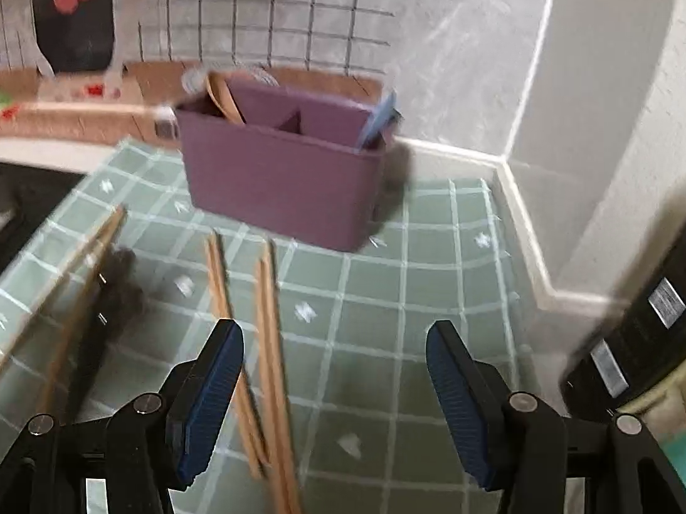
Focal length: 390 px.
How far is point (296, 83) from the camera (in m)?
0.38
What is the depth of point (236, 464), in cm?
18.9
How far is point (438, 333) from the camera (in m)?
0.10
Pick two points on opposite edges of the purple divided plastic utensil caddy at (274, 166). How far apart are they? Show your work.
True size ~ 13.2 cm
Edge pixels: (262, 227), (290, 88)
Size in pixels = sqrt((290 - 262)**2 + (227 - 88)**2) = 142 px
